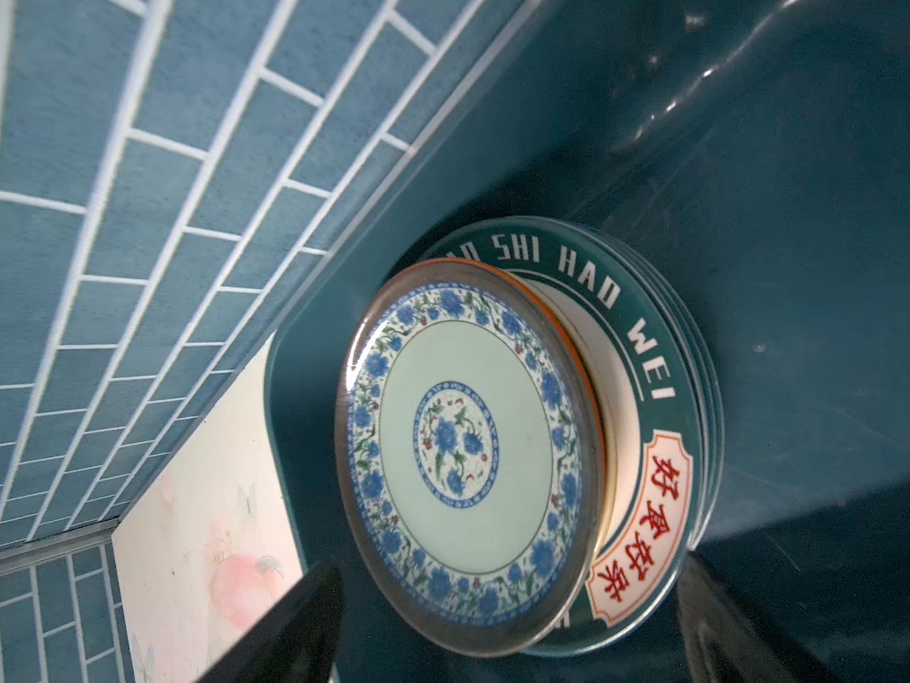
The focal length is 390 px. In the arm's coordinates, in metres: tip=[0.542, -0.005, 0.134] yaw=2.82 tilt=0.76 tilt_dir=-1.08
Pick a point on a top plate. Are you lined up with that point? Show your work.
Top plate: pixel (456, 435)
Spot straight below the gripper: (578, 513)
Gap right in the image ≈ -0.066 m
Gap up in the image ≈ 0.016 m
Image right, in the arm's axes = (cos(yaw), sin(yaw)) = (cos(2.82), sin(2.82)) = (-0.949, 0.316)
Image up, in the arm's axes = (-sin(yaw), cos(yaw)) = (-0.316, -0.949)
Move = gap right * image right + gap up * image up = -0.066 * (-0.949, 0.316) + 0.016 * (-0.316, -0.949) = (0.058, -0.036) m
Goal = tip + move = (0.542, -0.005) + (0.058, -0.036) = (0.600, -0.041) m
Length of the move = sqrt(0.058^2 + (-0.036)^2) = 0.068 m
Lined up (within 0.02 m)? 0.068 >= 0.02, so no
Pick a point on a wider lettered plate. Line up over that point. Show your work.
Wider lettered plate: pixel (657, 373)
Spot straight below the gripper: (578, 513)
Gap right in the image ≈ 0.021 m
Gap up in the image ≈ 0.044 m
Image right, in the arm's axes = (cos(yaw), sin(yaw)) = (cos(2.82), sin(2.82)) = (-0.949, 0.316)
Image up, in the arm's axes = (-sin(yaw), cos(yaw)) = (-0.316, -0.949)
Move = gap right * image right + gap up * image up = 0.021 * (-0.949, 0.316) + 0.044 * (-0.316, -0.949) = (-0.034, -0.035) m
Goal = tip + move = (0.542, -0.005) + (-0.034, -0.035) = (0.508, -0.040) m
Length of the move = sqrt((-0.034)^2 + (-0.035)^2) = 0.049 m
Lined up already (within 0.02 m)? 0.049 >= 0.02, so no
